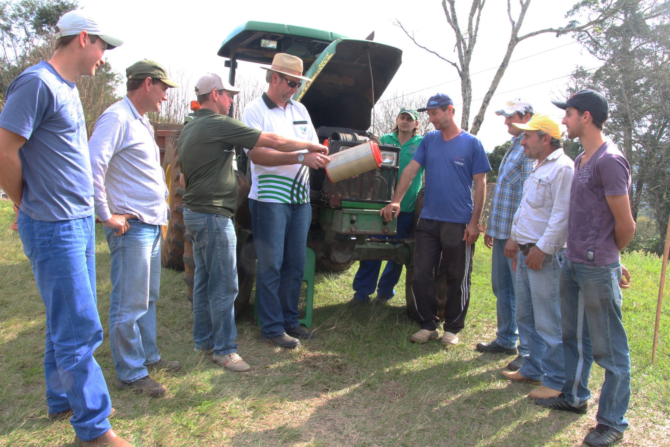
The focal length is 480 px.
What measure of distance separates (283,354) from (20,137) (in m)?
2.41

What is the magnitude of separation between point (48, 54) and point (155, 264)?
17.1 m

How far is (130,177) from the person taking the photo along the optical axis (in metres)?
2.89

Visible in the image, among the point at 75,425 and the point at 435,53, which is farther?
the point at 435,53

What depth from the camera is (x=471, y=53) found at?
47.8 feet

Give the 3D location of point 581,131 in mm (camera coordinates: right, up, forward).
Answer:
(1485, 557, 2879)

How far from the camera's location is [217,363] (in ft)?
11.5

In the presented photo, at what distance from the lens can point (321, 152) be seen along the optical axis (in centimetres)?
369

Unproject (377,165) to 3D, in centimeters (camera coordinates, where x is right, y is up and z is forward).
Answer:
(32, 43, 360)

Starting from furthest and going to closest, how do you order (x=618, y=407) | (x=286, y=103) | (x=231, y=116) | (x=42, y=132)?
1. (x=231, y=116)
2. (x=286, y=103)
3. (x=618, y=407)
4. (x=42, y=132)

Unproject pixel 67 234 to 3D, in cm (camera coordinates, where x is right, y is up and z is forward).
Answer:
(-125, -5, 223)

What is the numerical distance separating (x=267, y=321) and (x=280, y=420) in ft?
3.86

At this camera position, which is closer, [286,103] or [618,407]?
[618,407]

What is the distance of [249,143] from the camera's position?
3.27m

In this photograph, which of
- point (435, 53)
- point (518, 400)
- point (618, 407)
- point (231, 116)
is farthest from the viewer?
point (435, 53)

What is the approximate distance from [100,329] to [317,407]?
1396mm

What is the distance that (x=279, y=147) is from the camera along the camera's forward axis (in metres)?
3.39

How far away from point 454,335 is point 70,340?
10.0ft

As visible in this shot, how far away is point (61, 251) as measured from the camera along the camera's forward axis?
2209 mm

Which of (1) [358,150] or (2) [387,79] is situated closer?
(1) [358,150]

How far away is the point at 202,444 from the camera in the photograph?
8.31 feet

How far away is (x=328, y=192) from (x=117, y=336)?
1.90 m

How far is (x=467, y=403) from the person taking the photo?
318cm
